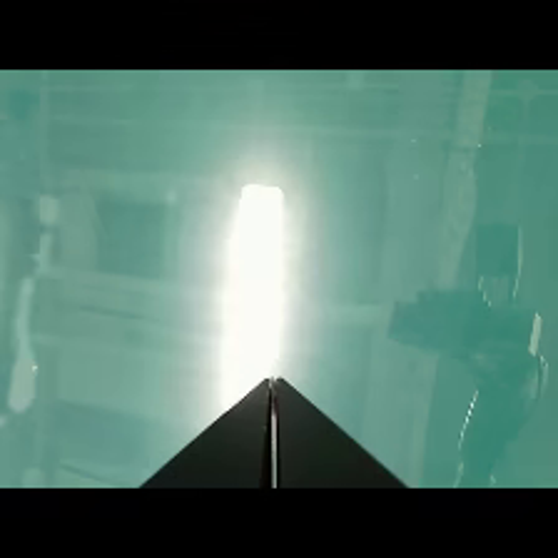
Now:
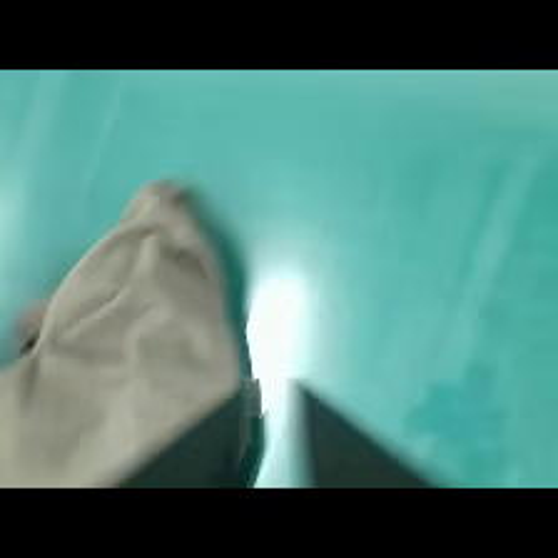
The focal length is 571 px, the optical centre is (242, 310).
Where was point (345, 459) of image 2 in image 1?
on the gripper
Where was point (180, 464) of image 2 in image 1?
on the gripper
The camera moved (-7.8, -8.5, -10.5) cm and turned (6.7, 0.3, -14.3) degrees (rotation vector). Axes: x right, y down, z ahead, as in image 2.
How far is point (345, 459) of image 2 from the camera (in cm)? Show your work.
Same point in image 1: it moves with the camera, so can't triangulate
Depth by eye ≈ 11.5 cm
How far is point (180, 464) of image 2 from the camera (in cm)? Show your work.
Same point in image 1: it moves with the camera, so can't triangulate
Depth by eye ≈ 11.3 cm
